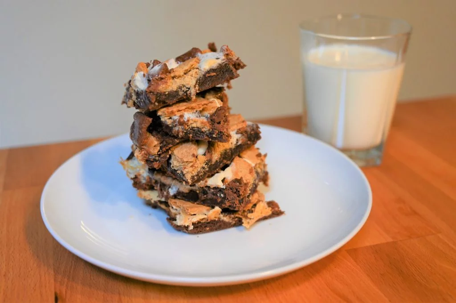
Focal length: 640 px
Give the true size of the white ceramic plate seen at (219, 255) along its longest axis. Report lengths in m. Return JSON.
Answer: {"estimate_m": 0.201}
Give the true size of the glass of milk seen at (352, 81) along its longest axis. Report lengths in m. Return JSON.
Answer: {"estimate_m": 0.108}
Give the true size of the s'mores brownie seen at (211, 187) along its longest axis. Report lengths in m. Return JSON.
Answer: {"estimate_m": 0.084}
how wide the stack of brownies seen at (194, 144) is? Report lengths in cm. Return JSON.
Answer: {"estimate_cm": 8.5}
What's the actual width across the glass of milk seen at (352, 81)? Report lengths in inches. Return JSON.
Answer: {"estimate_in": 2.8}
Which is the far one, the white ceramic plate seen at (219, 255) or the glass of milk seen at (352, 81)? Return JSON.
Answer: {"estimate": "glass of milk"}
